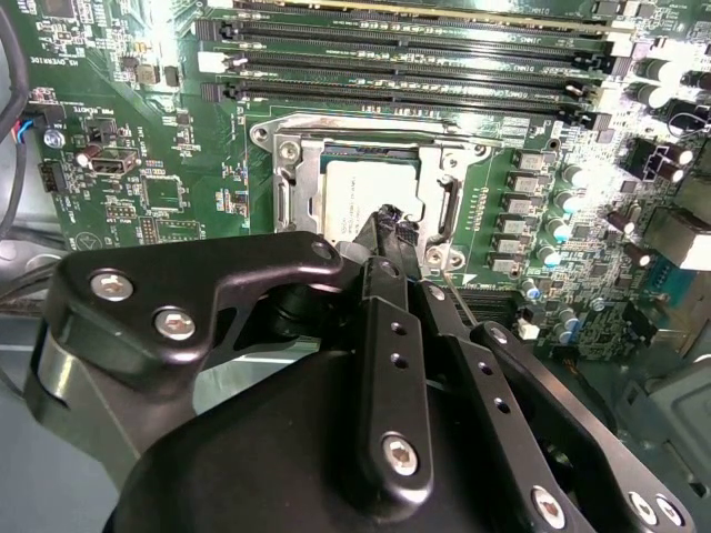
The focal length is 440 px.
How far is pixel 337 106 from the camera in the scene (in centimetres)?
17.9

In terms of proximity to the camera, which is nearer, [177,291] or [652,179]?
[177,291]

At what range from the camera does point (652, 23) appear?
0.543ft

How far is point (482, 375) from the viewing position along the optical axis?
0.090m

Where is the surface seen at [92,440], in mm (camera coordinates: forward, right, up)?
(67, -41, -27)

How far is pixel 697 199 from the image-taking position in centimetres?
19.0

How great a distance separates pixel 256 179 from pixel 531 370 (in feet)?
0.457

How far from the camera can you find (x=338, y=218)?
19.7 centimetres

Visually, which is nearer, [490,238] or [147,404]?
[147,404]

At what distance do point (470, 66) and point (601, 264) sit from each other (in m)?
0.122

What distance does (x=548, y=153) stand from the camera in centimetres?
19.1

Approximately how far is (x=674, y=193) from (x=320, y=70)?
0.170 meters

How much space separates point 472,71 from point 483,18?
19mm

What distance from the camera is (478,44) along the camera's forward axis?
16.7 cm

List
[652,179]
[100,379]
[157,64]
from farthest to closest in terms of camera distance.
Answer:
[652,179]
[157,64]
[100,379]

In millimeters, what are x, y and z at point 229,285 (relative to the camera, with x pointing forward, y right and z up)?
(87, -25, -4)

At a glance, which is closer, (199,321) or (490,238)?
(199,321)

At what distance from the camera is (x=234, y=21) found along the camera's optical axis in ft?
0.527

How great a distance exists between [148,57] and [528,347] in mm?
221

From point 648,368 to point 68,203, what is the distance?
0.995 ft

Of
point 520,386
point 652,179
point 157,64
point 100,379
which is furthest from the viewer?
point 652,179

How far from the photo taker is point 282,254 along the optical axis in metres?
0.103

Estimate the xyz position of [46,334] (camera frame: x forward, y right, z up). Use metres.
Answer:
(0.070, -0.050, -0.011)
